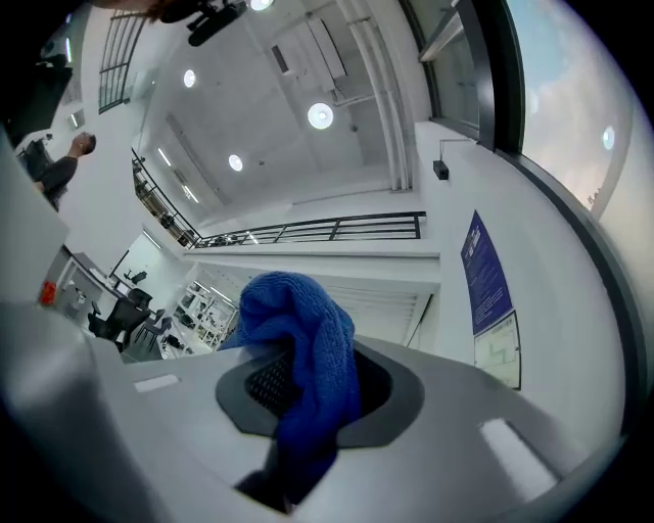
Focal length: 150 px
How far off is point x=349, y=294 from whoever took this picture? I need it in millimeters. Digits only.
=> 2620
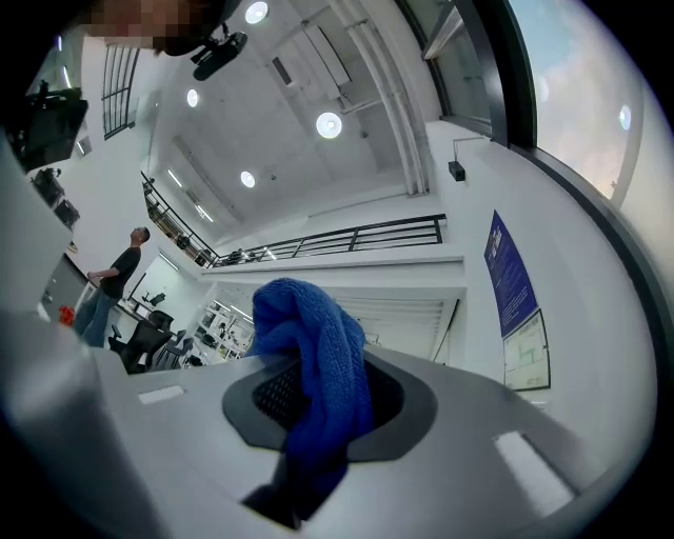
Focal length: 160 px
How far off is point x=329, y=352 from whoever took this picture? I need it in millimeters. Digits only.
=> 62
